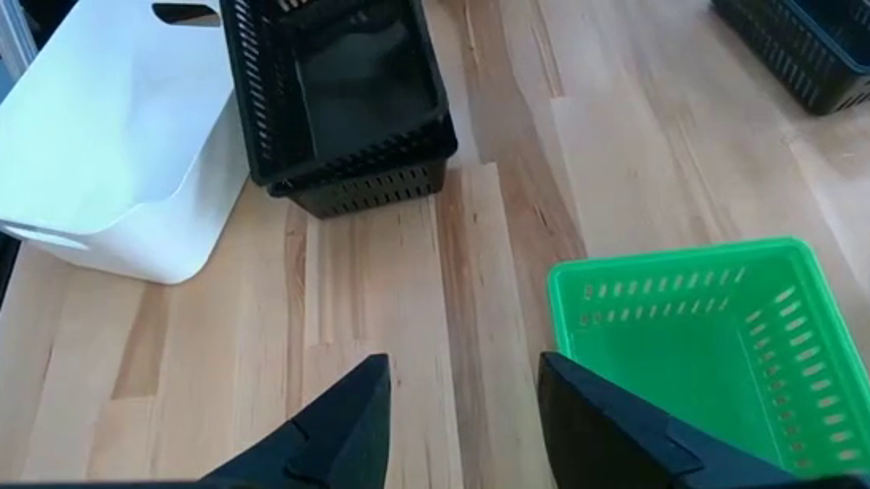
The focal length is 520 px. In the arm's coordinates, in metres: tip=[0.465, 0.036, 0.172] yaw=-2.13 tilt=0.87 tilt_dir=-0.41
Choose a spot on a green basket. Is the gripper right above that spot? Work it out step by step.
Green basket: pixel (705, 343)
Going straight down, the gripper lands at: (503, 486)
Offset right in the picture: about 0.112 m
Offset up in the picture: about 0.069 m
Picture right, in the arm's axes = (cos(yaw), sin(yaw)) = (cos(-2.13), sin(-2.13)) = (-0.531, -0.848)
Picture up, in the arm's axes = (-sin(yaw), cos(yaw)) = (0.848, -0.531)
Move = offset right * picture right + offset up * picture up = 0.112 * (-0.531, -0.848) + 0.069 * (0.848, -0.531) = (-0.001, -0.132) m
New position = tip + move = (0.465, 0.036) + (-0.001, -0.132) = (0.464, -0.096) m
Distance to move = sqrt((-0.001)^2 + (-0.132)^2) = 0.132 m
Lined up (within 0.02 m)? 0.132 >= 0.02, so no
